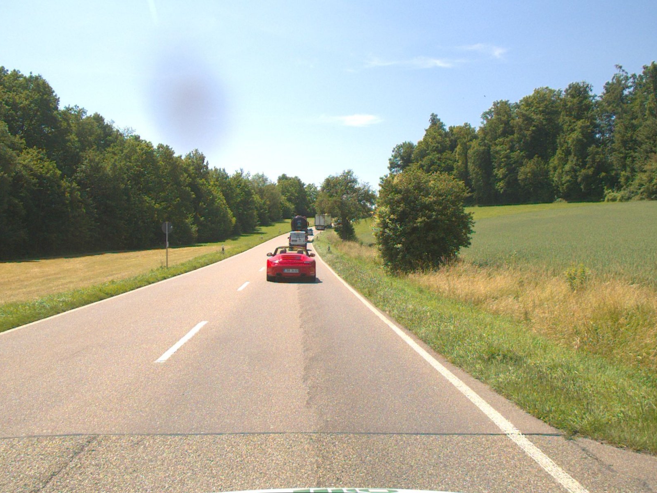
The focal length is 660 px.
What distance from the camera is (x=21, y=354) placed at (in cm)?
936

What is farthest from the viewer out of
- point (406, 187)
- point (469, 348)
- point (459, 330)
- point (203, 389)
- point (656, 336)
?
point (406, 187)

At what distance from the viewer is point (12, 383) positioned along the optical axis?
24.6 ft

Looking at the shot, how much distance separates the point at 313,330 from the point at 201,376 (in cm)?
420

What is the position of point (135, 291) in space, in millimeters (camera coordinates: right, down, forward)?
(-6194, 1377, 21109)

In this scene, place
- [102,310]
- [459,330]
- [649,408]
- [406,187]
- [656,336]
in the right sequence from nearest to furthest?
[649,408]
[459,330]
[656,336]
[102,310]
[406,187]

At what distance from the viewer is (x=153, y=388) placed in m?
6.95

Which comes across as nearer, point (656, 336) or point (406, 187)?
point (656, 336)

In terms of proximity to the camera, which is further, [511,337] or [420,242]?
[420,242]

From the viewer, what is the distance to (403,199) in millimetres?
34546

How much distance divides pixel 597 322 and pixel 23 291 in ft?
83.9

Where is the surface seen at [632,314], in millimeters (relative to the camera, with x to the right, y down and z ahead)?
(6129, 1308, 13544)

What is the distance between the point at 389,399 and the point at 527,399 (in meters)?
1.30

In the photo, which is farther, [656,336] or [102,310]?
[102,310]

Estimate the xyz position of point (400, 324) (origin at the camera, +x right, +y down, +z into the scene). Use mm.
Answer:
(1352, 1400, 12587)

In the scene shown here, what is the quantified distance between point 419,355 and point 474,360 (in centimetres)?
123

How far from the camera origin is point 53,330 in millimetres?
11940

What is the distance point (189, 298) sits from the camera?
17908 mm

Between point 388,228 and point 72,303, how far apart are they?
2079 centimetres

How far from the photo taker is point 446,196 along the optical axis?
3545 centimetres

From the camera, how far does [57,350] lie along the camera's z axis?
9.68m

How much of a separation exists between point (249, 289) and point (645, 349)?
40.5ft

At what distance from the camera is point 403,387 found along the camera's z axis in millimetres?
7194
